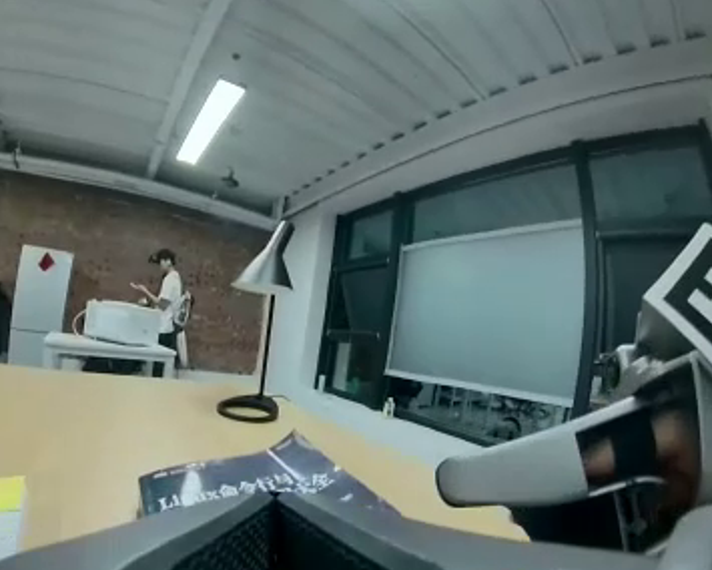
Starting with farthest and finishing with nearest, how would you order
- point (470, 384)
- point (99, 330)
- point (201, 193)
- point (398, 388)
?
1. point (201, 193)
2. point (398, 388)
3. point (470, 384)
4. point (99, 330)

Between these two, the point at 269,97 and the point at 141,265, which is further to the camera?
the point at 141,265

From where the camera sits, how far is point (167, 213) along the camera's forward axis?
3.402m

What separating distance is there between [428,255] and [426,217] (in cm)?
46.2

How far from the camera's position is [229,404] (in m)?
0.630

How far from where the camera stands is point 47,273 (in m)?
1.956

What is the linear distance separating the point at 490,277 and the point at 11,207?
4.930 metres

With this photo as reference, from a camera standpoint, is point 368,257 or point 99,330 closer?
point 99,330

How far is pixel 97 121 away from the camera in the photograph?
221.9 cm

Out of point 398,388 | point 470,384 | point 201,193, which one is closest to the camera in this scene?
point 470,384

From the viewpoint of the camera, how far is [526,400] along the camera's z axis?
6.616ft

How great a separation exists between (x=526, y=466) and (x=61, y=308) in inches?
134.83

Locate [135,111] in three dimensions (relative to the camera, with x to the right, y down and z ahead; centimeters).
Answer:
(-190.2, -174.7, 223.2)

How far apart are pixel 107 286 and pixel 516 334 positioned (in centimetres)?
410.6

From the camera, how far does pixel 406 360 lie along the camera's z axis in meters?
2.782

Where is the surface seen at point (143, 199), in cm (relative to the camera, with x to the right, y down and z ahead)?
(-255.9, -119.3, 319.7)

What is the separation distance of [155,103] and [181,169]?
1.143 meters

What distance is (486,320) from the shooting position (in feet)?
7.791

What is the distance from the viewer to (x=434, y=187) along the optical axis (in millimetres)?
3028

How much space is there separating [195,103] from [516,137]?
2.569m

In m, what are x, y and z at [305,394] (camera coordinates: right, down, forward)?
(-0.533, 1.232, 3.248)

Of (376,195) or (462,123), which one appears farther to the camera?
(376,195)

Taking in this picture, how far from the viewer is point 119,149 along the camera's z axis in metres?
2.699
